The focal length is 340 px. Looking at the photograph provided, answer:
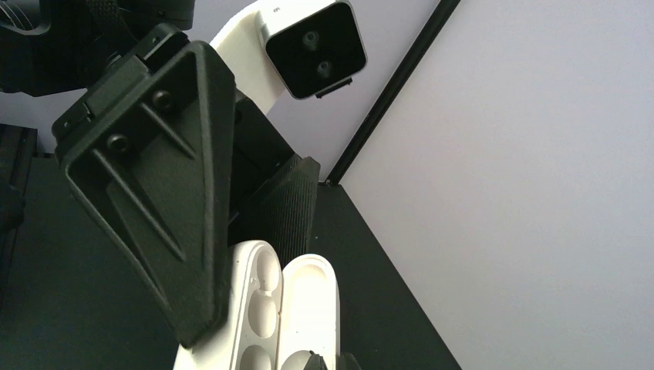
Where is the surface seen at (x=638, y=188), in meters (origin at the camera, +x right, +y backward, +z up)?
(0.471, -0.493, -0.003)

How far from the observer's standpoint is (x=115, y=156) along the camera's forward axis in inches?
4.69

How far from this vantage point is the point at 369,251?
825 mm

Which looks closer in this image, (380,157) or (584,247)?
(584,247)

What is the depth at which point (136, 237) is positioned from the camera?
10.4 cm

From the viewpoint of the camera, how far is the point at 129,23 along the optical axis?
0.167 metres

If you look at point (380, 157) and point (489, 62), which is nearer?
point (489, 62)

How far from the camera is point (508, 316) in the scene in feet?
2.040

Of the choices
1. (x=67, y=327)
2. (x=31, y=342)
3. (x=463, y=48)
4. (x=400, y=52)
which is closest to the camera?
(x=31, y=342)

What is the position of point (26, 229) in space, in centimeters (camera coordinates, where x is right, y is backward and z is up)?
(-41.9, -46.7, -6.1)

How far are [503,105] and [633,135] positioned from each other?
21.4 centimetres

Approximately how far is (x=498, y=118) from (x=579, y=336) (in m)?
0.409

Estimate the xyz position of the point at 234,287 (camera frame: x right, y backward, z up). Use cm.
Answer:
(-2.7, -10.2, -3.1)

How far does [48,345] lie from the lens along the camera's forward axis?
0.381 meters

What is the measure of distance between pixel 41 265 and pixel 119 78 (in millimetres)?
448

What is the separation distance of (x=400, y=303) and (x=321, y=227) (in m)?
0.246

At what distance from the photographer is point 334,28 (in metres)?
0.152

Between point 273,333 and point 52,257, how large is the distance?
0.498 meters

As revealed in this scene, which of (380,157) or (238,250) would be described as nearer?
(238,250)

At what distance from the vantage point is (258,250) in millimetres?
109

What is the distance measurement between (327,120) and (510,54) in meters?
0.438

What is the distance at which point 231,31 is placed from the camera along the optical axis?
148 mm

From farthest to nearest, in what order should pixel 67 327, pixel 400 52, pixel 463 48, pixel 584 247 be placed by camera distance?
pixel 400 52 > pixel 463 48 > pixel 584 247 > pixel 67 327
